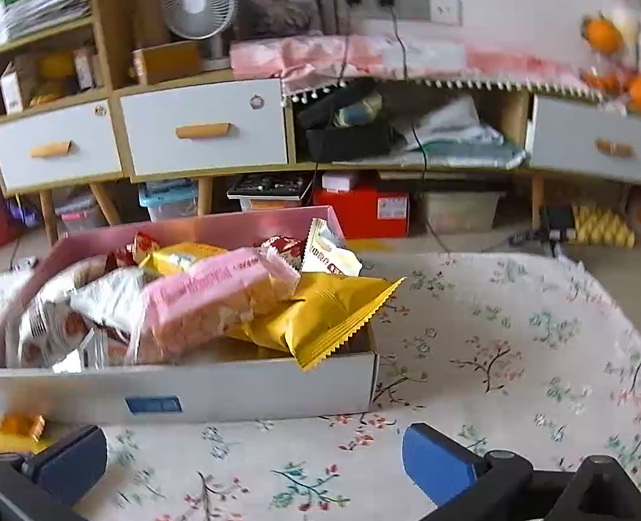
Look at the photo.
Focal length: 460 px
How much further from the lens than pixel (297, 343) is pixel (79, 268)? Answer in cm.
10.0 centimeters

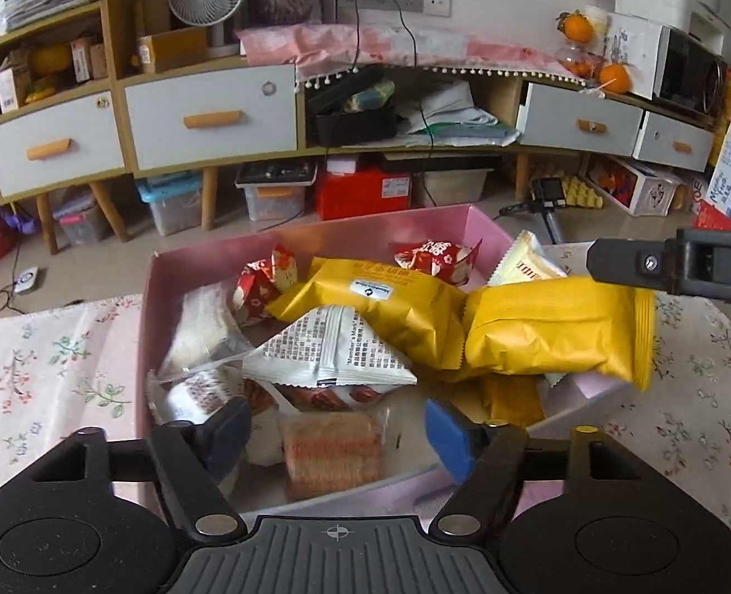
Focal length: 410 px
How much further from the lens than pixel (177, 547) is pixel (570, 309)? Answer in cm.
14.1 centimeters

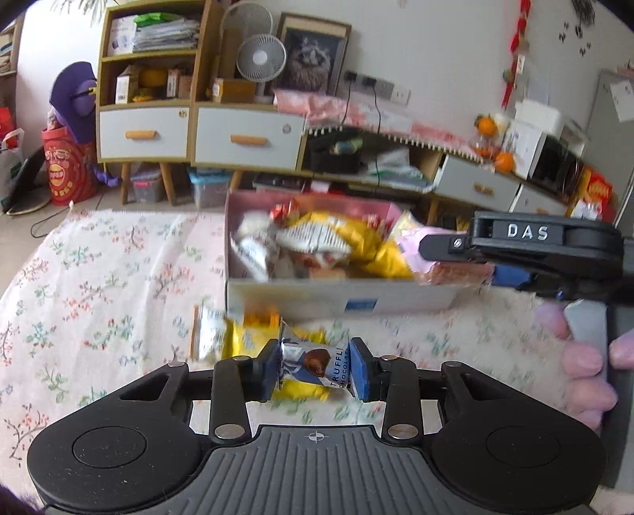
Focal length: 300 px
How much further from the lens than pixel (302, 128) is pixel (397, 169)? Answer in cm.
15.5 centimeters

